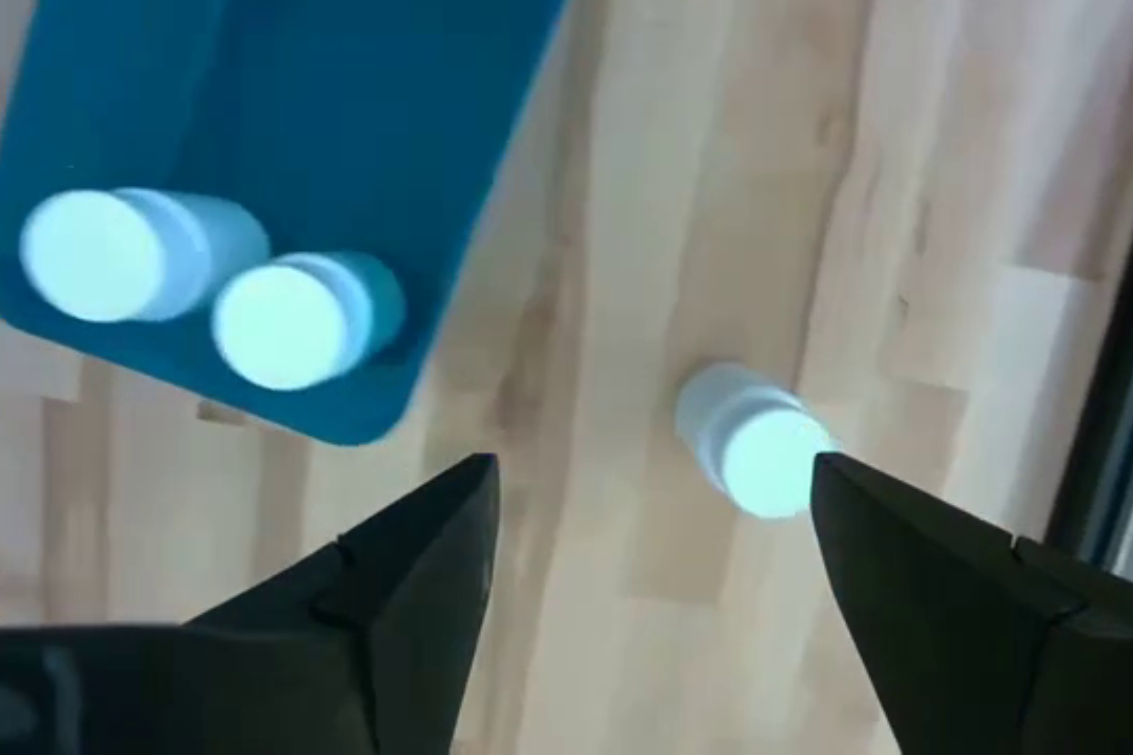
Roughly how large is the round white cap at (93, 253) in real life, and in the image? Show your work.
True size ≈ 3.4 cm
Endpoints: (93, 191), (93, 319)
Apparent size = 319 − 191 = 128 px
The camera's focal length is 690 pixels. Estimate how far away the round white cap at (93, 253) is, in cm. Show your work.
Depth = focal length × true size ÷ apparent size = 690 × 3.4 ÷ 128 = 18.3 cm
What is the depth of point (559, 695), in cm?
29.9
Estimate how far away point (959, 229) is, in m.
0.27
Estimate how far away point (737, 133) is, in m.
0.26
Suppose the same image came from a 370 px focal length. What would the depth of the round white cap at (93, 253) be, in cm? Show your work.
Depth = focal length × true size ÷ apparent size = 370 × 3.4 ÷ 128 = 9.8 cm
